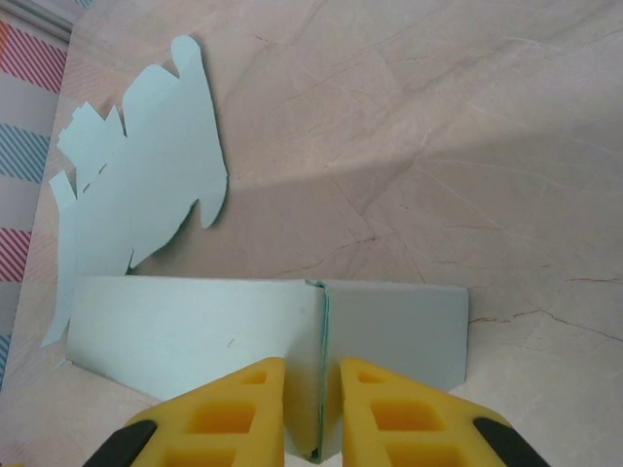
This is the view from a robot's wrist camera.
what is distance of the sheet near 146,185 to the camera
Answer in inches. Reply in plain English.
Depth: 14.9 inches.

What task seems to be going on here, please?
The gripper appears to be handling a folded piece of pale cardboard.

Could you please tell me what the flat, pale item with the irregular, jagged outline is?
A paper or cardboard cutout

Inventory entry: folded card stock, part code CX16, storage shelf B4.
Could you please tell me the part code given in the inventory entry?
The part code is CX16.

In this picture, how far from the camera is pixel 531,86 in inches? Reply in plain English.
6.5 inches from the camera.

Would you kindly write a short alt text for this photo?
A yellow gripper reaches a folded pale card beside an irregular cutout on a worn beige surface.

